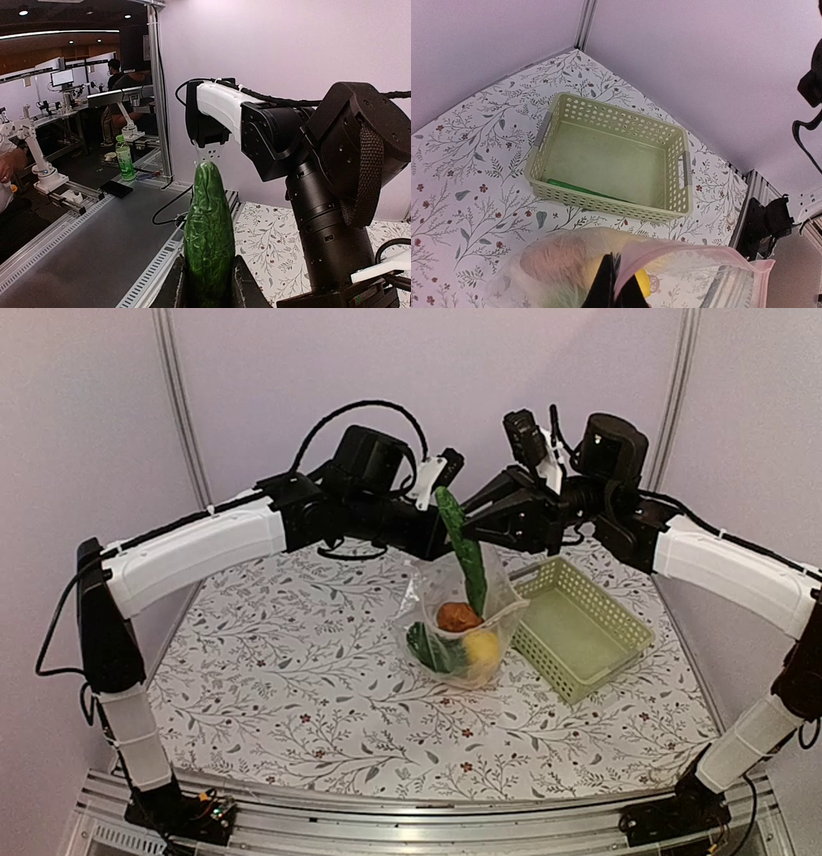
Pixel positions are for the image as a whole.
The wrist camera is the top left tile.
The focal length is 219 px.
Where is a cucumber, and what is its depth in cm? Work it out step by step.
Position in the image: (209, 231)
Edge pixels: (184, 234), (234, 234)
Span in the image = 234 - 184 = 50 px
True span ~ 2.0 cm
Distance from the camera = focal length * true span / span in the image = 219 * 2.0 / 50 = 8.8 cm
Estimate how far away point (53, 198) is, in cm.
79.6
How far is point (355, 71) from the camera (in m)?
0.518
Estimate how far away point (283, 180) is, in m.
0.756
